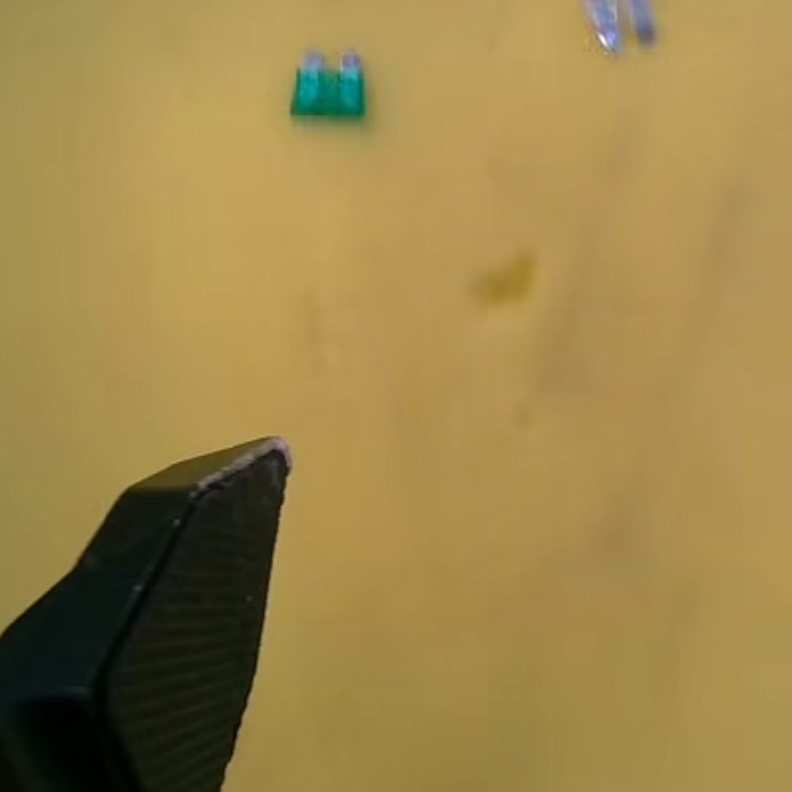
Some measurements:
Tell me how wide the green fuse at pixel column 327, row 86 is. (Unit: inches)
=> The real-world width of the green fuse at pixel column 327, row 86 is close to 0.7 in.
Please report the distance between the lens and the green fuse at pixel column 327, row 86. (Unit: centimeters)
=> In camera coordinates, the green fuse at pixel column 327, row 86 has a depth of 20.4 cm.
